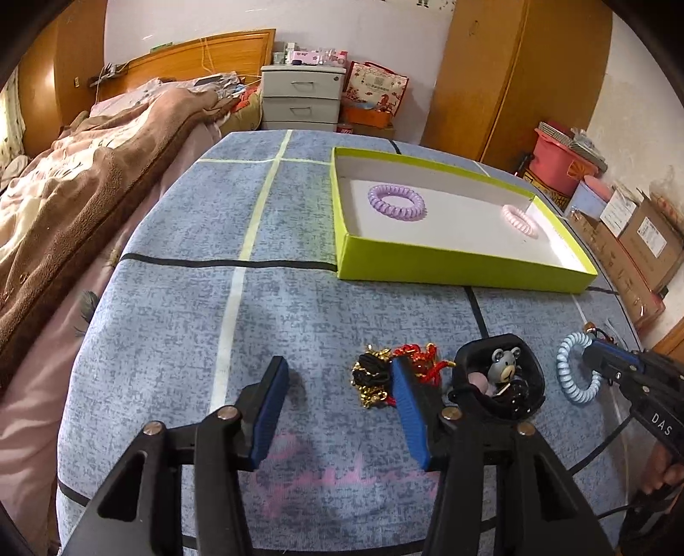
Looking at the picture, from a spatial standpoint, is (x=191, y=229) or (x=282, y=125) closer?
(x=191, y=229)

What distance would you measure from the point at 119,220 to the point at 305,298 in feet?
1.390

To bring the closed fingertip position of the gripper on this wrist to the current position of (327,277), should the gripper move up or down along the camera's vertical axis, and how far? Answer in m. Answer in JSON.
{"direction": "up", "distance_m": 0.045}

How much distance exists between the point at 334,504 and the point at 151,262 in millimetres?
179

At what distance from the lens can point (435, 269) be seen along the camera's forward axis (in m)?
0.156

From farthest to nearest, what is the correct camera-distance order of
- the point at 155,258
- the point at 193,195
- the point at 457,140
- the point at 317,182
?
the point at 457,140, the point at 317,182, the point at 193,195, the point at 155,258

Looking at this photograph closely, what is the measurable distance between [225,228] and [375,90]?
5.039ft

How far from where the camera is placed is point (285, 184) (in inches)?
8.94

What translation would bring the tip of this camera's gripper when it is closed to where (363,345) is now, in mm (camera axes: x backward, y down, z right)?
(-6, -8, 13)

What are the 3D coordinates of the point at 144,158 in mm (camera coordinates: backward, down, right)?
(-408, -303, -430)

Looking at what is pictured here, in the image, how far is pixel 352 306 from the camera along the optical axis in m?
0.151

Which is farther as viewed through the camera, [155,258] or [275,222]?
[275,222]

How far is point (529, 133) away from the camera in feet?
2.417

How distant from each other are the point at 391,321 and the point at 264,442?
0.098 m

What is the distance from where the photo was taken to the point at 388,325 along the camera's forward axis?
0.479 feet

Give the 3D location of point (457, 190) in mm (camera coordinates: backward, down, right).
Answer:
(-263, -119, 137)

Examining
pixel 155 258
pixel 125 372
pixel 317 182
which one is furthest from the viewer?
pixel 317 182

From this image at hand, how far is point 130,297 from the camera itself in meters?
0.126

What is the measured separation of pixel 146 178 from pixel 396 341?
549 millimetres

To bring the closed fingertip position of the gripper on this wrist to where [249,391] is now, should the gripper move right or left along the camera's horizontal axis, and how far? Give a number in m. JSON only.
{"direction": "left", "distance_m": 0.033}

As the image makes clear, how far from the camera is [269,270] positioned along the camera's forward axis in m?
0.158

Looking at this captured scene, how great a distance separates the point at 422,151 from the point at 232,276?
1.115 ft

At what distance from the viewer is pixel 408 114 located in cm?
141.2

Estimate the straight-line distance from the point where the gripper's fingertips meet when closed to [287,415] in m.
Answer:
0.037

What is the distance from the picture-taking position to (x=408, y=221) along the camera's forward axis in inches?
8.28

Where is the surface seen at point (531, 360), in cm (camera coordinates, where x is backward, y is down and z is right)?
(-12.5, 4.0, 11.8)

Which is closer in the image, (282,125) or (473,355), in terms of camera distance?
(473,355)
